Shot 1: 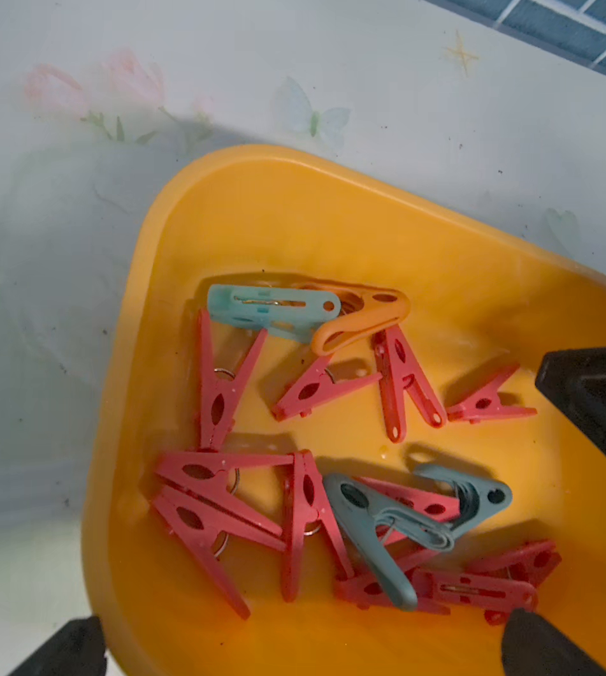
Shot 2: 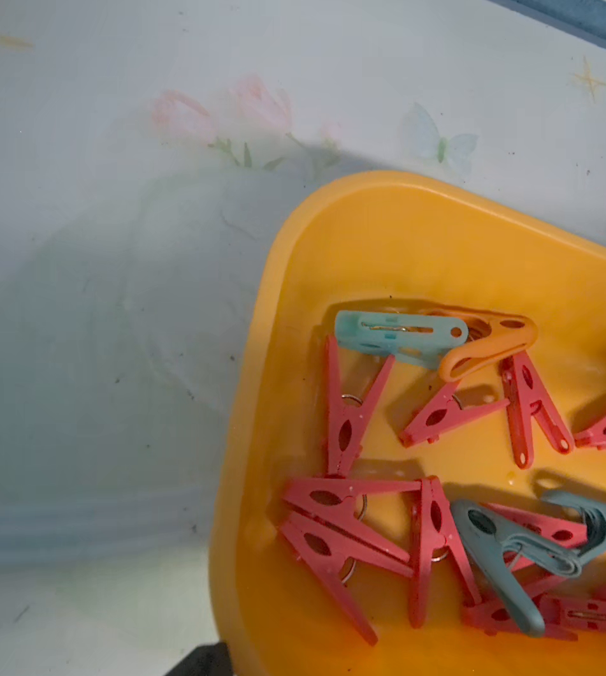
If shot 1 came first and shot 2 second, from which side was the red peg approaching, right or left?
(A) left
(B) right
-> (A) left
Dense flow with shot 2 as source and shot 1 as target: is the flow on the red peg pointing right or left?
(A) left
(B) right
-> (A) left
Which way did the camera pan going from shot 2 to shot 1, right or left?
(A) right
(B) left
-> (A) right
